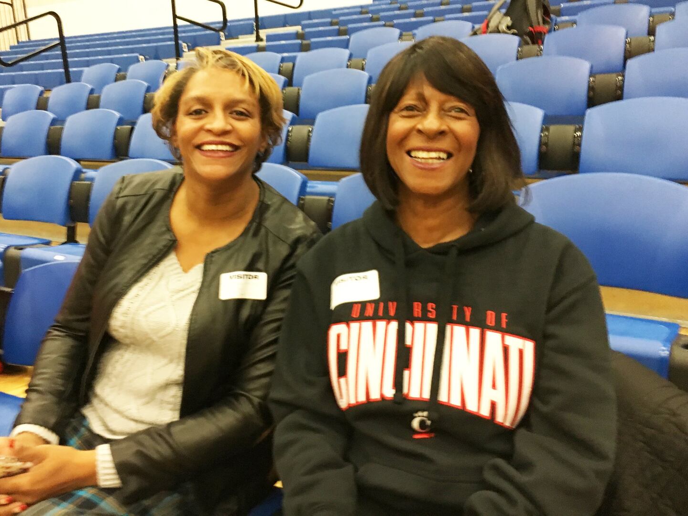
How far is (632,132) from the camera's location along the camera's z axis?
4.54ft

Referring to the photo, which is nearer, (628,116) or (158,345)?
(158,345)

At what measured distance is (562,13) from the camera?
11.9 ft

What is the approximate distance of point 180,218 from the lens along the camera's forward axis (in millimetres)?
887

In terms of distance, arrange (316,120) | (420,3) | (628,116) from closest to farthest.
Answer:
(628,116) < (316,120) < (420,3)

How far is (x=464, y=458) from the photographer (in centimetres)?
63

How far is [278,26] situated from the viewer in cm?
592

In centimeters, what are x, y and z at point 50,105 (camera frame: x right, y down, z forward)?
(-201, -104, 334)

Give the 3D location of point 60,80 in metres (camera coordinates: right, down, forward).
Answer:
(-2.58, -1.61, 4.44)

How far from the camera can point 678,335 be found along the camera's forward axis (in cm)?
86

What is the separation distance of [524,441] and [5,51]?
8.45m

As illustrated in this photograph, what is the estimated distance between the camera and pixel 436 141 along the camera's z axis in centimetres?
67

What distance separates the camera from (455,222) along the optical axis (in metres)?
0.73

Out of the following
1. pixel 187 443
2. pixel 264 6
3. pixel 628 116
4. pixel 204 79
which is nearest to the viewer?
pixel 187 443

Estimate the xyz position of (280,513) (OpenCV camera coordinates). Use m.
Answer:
(-0.09, 0.38, 0.74)

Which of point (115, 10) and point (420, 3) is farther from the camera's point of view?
point (115, 10)

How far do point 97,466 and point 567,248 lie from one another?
2.35 ft

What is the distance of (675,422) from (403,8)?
5.26 metres

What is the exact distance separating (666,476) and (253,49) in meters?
4.39

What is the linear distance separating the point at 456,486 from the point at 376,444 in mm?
115

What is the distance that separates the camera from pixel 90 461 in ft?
2.30

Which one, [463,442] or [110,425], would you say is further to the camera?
[110,425]

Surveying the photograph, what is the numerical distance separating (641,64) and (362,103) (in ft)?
3.82
